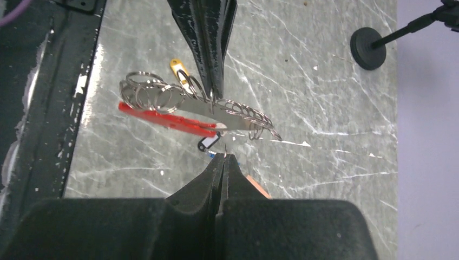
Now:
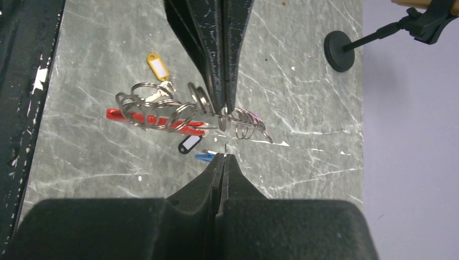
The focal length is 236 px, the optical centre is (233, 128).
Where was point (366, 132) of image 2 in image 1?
[401, 133]
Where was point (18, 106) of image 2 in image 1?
[63, 107]
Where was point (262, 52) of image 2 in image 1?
[282, 53]
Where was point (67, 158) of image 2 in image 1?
[100, 153]
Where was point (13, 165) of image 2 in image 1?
[59, 157]
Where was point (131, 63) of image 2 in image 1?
[155, 68]
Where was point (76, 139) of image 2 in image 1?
[108, 136]
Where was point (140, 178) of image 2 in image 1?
[162, 172]
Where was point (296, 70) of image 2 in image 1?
[318, 70]
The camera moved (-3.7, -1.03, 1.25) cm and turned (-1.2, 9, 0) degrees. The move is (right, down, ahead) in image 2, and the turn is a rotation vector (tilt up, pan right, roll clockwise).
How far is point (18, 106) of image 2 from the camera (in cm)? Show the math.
Match in image 1: (63, 107)
Lens distortion: small
With the camera's turn undone = (63, 107) rotated by (1.2, -9, 0) degrees = (-2, 99)
Disparity in x = -2 - 18 = -20 px
Pixels from centre = -2 - 233 = -235 px
Depth = (focal length * move right - pixels from centre * move ahead) / disparity = (236 * (-3.7) - (-235) * 1.25) / (-20) = (-873.2 - (-293.75)) / (-20) = -579.45 / (-20) = 29.0 cm
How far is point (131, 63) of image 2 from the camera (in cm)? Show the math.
Match in image 1: (155, 68)
Lens distortion: small
With the camera's turn undone = (155, 68) rotated by (1.2, -9, 0) degrees = (111, 58)
Disparity in x = 111 - 131 = -20 px
Pixels from centre = 111 - 233 = -122 px
Depth = (focal length * move right - pixels from centre * move ahead) / disparity = (236 * (-3.7) - (-122) * 1.25) / (-20) = (-873.2 - (-152.5)) / (-20) = -720.7 / (-20) = 36.0 cm
